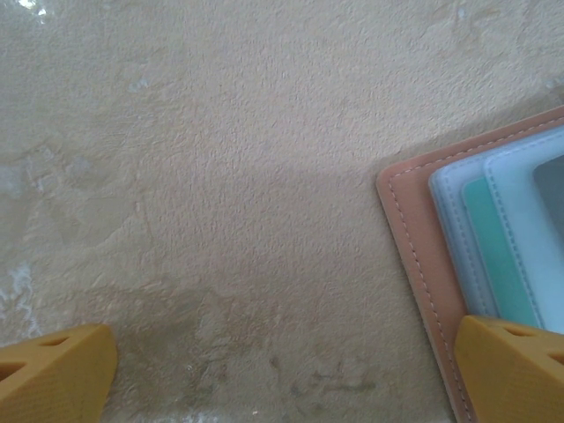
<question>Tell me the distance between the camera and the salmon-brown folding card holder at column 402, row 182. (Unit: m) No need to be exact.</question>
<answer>Roughly 0.10 meters.</answer>
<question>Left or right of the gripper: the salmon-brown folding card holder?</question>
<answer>Should be right.</answer>
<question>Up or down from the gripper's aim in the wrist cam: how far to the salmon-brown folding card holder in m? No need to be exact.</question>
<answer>Estimate: 0.04 meters up.</answer>
